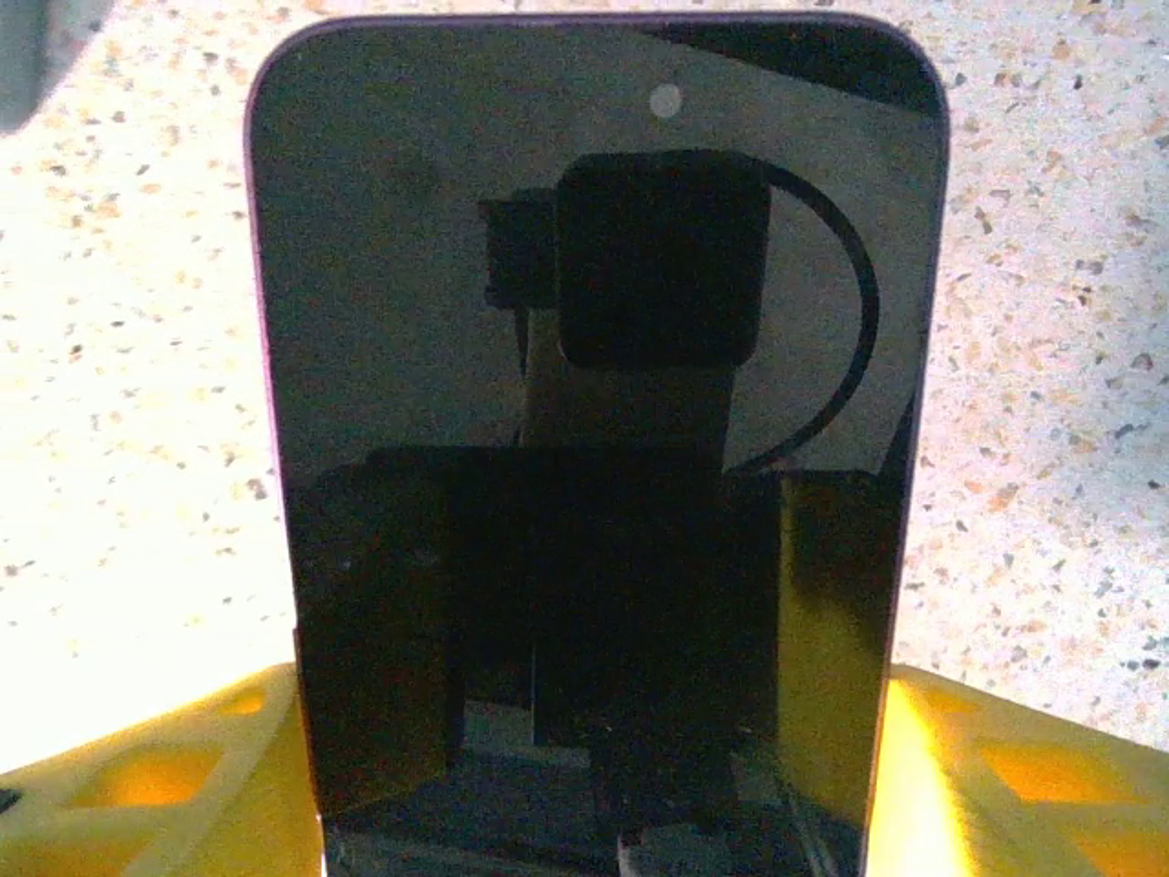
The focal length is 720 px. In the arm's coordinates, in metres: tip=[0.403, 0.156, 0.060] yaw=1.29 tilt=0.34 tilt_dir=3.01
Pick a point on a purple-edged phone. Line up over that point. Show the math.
Purple-edged phone: pixel (594, 274)
Spot straight below the gripper: (597, 711)
Gap right in the image ≈ 0.001 m
Gap up in the image ≈ 0.055 m
Image right, in the arm's axes = (cos(yaw), sin(yaw)) = (cos(1.29), sin(1.29)) = (0.277, 0.961)
Image up, in the arm's axes = (-sin(yaw), cos(yaw)) = (-0.961, 0.277)
Move = gap right * image right + gap up * image up = 0.001 * (0.277, 0.961) + 0.055 * (-0.961, 0.277) = (-0.053, 0.016) m
New position = tip + move = (0.403, 0.156) + (-0.053, 0.016) = (0.350, 0.172) m
Distance to move = sqrt((-0.053)^2 + 0.016^2) = 0.055 m
Lined up already (within 0.02 m)? 0.055 >= 0.02, so no
